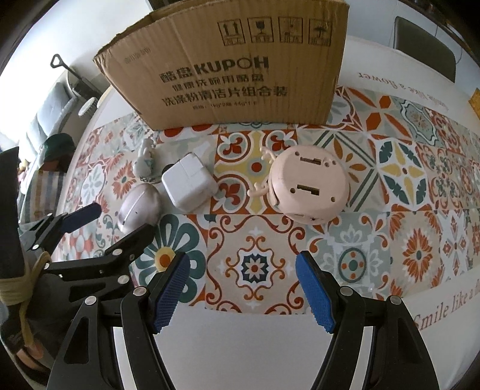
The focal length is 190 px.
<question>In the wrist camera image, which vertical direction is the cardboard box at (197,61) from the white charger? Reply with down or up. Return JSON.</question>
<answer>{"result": "up"}</answer>
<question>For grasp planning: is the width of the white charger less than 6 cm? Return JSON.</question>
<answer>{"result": true}</answer>
